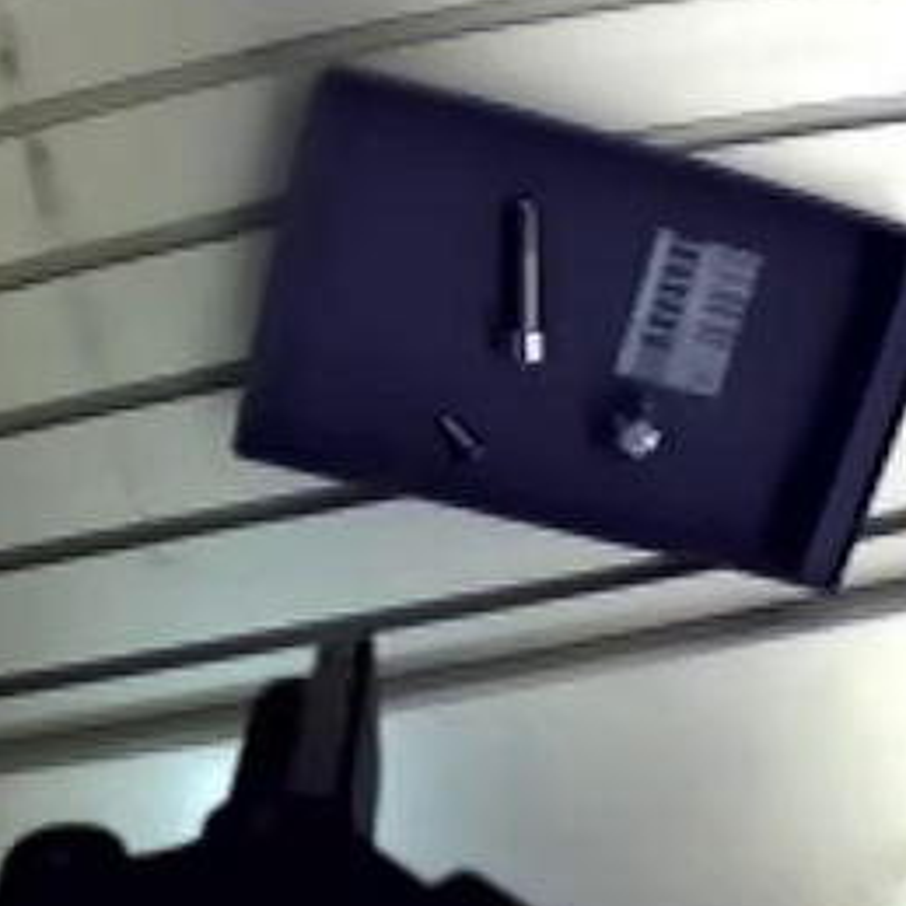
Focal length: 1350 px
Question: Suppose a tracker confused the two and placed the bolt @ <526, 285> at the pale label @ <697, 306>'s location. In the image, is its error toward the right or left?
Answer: right

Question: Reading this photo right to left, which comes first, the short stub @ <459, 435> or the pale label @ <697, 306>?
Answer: the pale label

